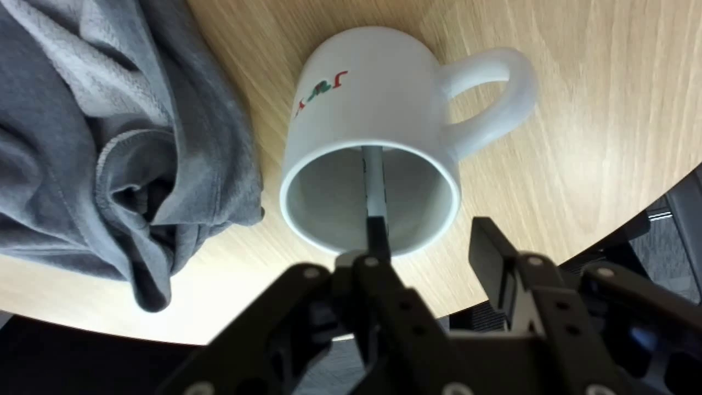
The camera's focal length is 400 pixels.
What is the direct line distance between the slim white marker at pixel x=374, y=184 and the small green motif at pixel x=318, y=90? -> Around 5.8 centimeters.
The point at x=645, y=287 — depth? -> About 11.2 centimeters from the camera.
Estimate how far from the lens the point at x=400, y=345 is. -> The camera is 8.4 centimeters from the point at x=400, y=345.
Can you see whether the white cylindrical ceramic mug at pixel x=369, y=107 or the point at x=655, y=303 is farther from the camera? -> My answer is the white cylindrical ceramic mug at pixel x=369, y=107.
What's the distance between the point at x=211, y=324 and the white cylindrical ceramic mug at pixel x=369, y=107? -> The distance is about 43.0 centimeters.
Could you work out the distance between the point at x=362, y=287 and the point at x=655, y=303? -> I'd say 7.6 centimeters.
